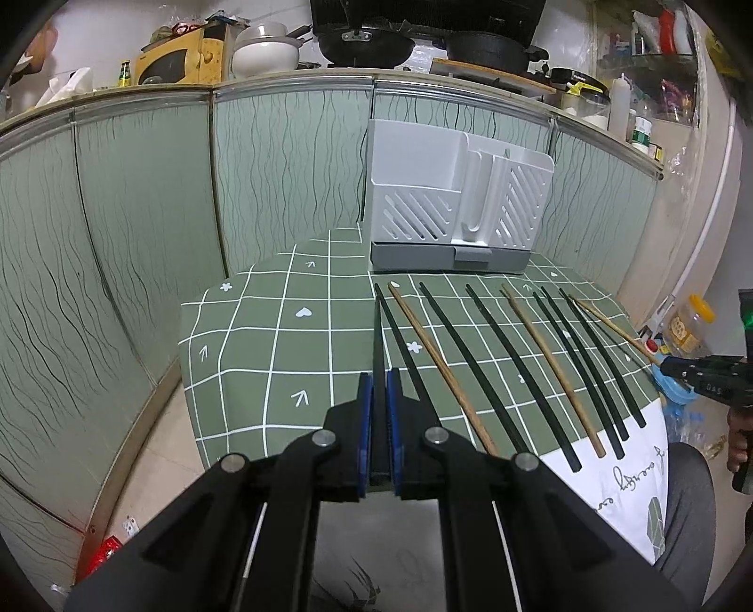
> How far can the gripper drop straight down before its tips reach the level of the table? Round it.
7cm
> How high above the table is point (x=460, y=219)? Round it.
7cm
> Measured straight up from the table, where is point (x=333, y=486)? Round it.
11cm
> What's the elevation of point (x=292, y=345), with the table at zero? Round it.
0cm
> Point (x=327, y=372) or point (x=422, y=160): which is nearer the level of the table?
Point (x=327, y=372)
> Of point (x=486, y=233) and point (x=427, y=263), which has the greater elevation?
Point (x=486, y=233)
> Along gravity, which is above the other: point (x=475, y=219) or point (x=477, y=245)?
Point (x=475, y=219)
